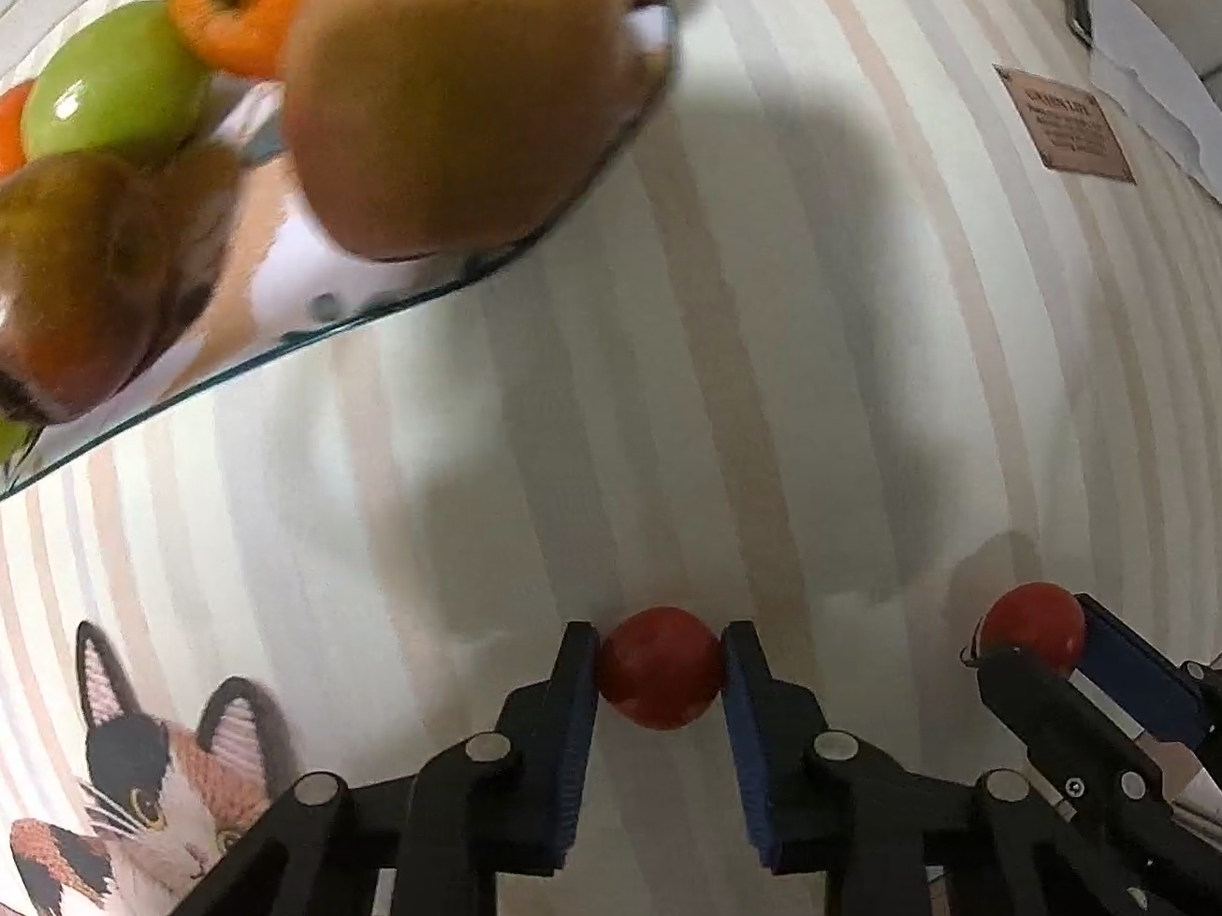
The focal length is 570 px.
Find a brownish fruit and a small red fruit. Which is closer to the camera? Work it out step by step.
Brownish fruit: pixel (461, 65), depth ≈ 5.6 cm
Small red fruit: pixel (659, 669), depth ≈ 11.1 cm
Compare the depths: 5.6 < 11.1
Answer: brownish fruit
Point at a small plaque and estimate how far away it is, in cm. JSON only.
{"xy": [1069, 128], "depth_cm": 15.4}
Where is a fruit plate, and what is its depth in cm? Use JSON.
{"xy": [269, 284], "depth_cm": 10.8}
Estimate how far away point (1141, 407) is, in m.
0.156
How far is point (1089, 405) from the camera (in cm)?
15.1
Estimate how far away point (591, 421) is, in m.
0.129
